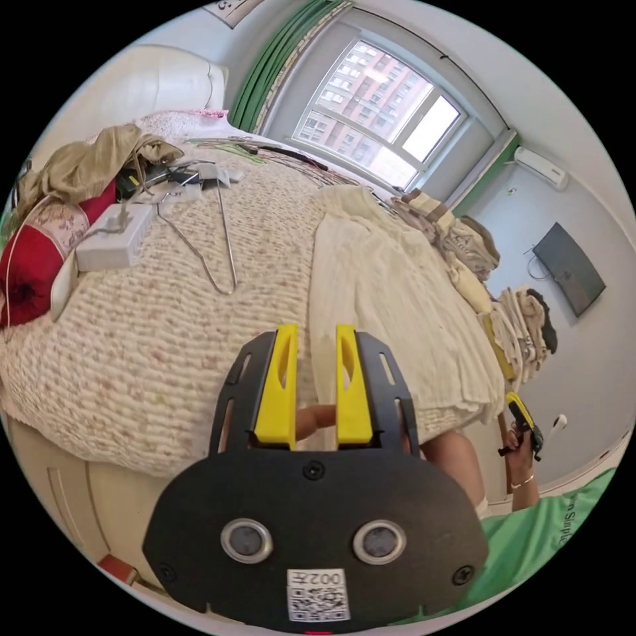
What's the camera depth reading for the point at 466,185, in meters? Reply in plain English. The picture puts the point at 466,185 at a depth of 1.758 meters.
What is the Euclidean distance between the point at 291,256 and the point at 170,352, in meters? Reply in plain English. The point at 170,352 lies at a distance from the point at 291,256 of about 0.210 meters.
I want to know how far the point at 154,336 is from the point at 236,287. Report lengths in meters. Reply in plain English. The point at 154,336 and the point at 236,287 are 0.115 meters apart.
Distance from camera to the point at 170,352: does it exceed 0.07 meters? Yes.
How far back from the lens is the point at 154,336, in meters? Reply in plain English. The point at 154,336 appears at a camera distance of 0.134 meters.
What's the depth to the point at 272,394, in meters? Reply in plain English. The camera's distance to the point at 272,394 comes out to 0.075 meters.
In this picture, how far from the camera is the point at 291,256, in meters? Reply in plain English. The point at 291,256 sits 0.275 meters from the camera.
